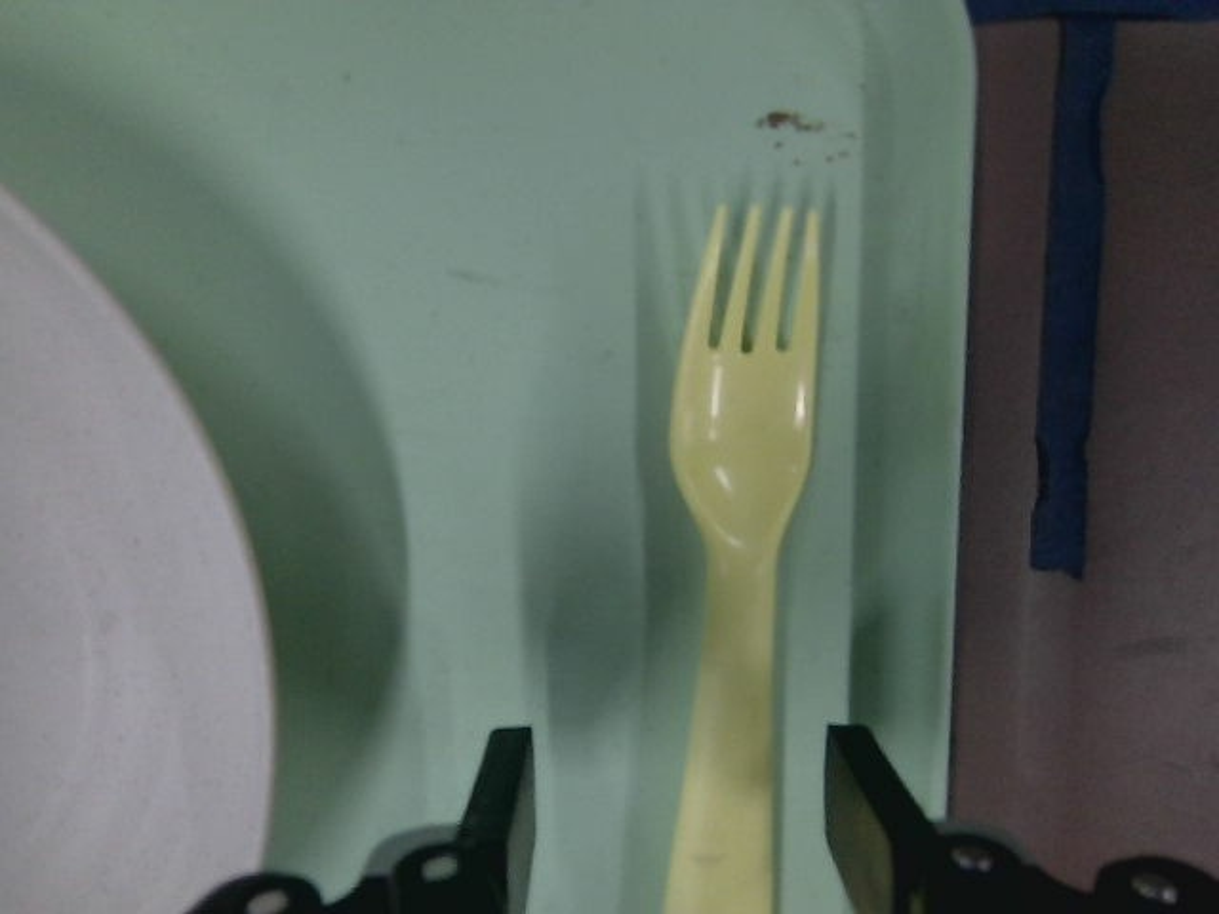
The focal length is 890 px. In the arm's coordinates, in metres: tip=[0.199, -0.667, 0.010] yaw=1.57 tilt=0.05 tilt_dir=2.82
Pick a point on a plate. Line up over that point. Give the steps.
Plate: pixel (134, 638)
Where the gripper would land: (673, 752)
Gap right in the image ≈ -0.099 m
Gap up in the image ≈ 0.026 m
Image right, in the arm's axes = (cos(yaw), sin(yaw)) = (cos(1.57), sin(1.57)) = (0.001, 1.000)
Image up, in the arm's axes = (-sin(yaw), cos(yaw)) = (-1.000, 0.001)
Move = gap right · image right + gap up · image up = -0.099 · (0.001, 1.000) + 0.026 · (-1.000, 0.001) = (-0.026, -0.099) m
Goal = tip + move = (0.199, -0.667) + (-0.026, -0.099) = (0.173, -0.766) m
Distance to move = √((-0.026)² + (-0.099)²) = 0.102 m
Lined up before moving (within 0.02 m)? 0.102 ≥ 0.02, so no
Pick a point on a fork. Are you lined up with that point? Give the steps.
Fork: pixel (743, 391)
Where the gripper would land: (673, 752)
Gap right in the image ≈ 0.013 m
Gap up in the image ≈ 0.069 m
Image right, in the arm's axes = (cos(yaw), sin(yaw)) = (cos(1.57), sin(1.57)) = (0.001, 1.000)
Image up, in the arm's axes = (-sin(yaw), cos(yaw)) = (-1.000, 0.001)
Move = gap right · image right + gap up · image up = 0.013 · (0.001, 1.000) + 0.069 · (-1.000, 0.001) = (-0.069, 0.013) m
Goal = tip + move = (0.199, -0.667) + (-0.069, 0.013) = (0.130, -0.654) m
Distance to move = √((-0.069)² + 0.013²) = 0.070 m
Lined up (within 0.02 m)? 0.070 ≥ 0.02, so no
